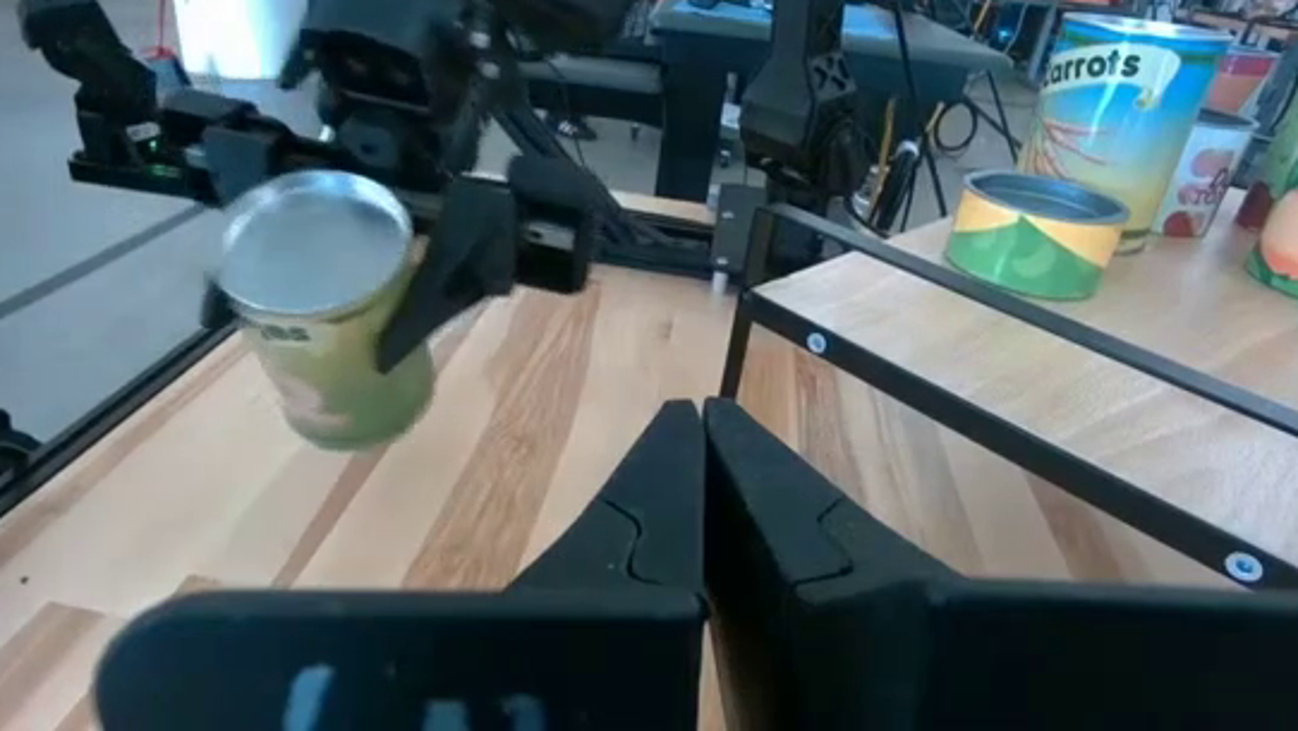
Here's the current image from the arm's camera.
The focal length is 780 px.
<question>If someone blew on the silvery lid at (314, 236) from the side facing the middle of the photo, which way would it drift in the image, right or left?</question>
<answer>left</answer>
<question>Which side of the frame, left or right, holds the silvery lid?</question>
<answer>left</answer>
